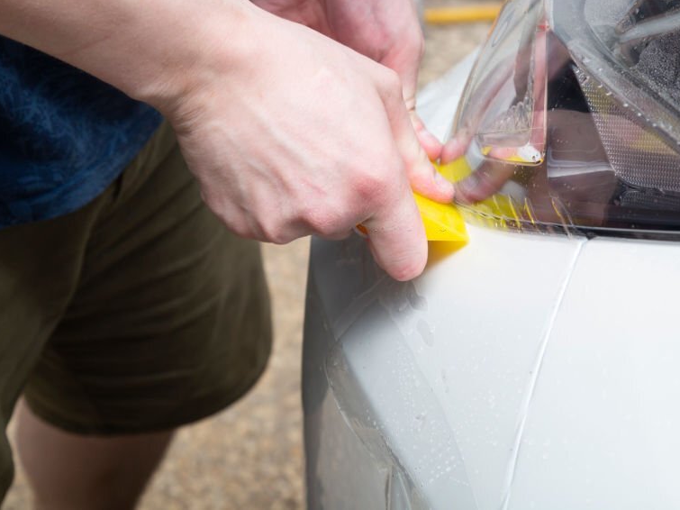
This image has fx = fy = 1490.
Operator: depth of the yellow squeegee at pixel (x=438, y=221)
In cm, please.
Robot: 69.2
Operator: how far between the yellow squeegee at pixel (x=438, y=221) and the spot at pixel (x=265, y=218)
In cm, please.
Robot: 8.2
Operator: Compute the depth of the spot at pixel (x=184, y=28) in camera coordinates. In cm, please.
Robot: 63.2
